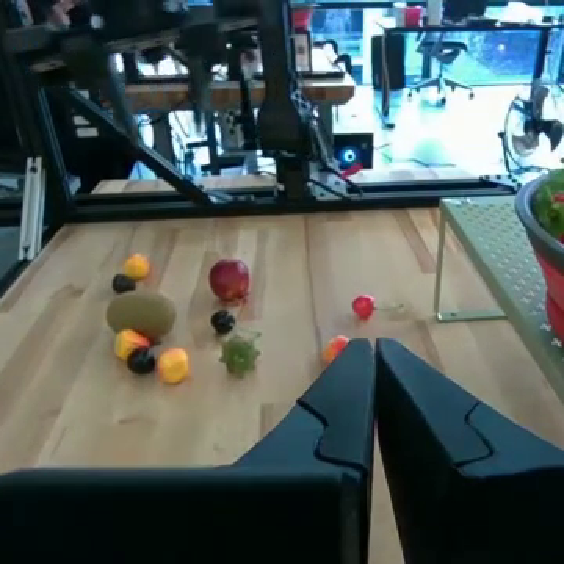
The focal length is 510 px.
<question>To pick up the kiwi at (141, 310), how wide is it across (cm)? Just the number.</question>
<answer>4.3</answer>
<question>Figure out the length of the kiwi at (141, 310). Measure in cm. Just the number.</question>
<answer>6.6</answer>
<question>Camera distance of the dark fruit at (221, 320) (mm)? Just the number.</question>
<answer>532</answer>
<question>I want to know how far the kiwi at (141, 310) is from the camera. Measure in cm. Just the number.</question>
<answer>51.1</answer>
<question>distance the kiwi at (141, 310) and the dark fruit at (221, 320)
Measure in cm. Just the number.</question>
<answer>7.9</answer>
